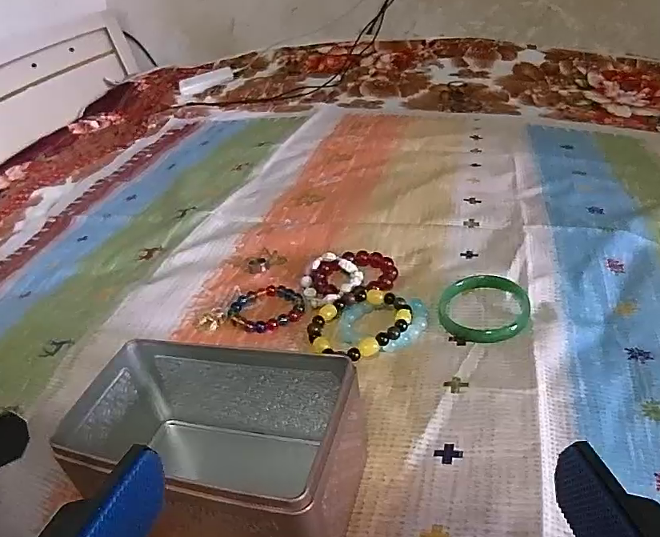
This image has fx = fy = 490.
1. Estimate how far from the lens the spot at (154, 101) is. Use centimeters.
114.2
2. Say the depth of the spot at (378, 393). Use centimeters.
31.4
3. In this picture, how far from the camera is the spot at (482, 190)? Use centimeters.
55.9
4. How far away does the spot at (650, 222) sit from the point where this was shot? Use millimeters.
465
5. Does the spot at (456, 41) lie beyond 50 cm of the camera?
yes
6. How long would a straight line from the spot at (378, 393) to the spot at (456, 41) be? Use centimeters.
102.1
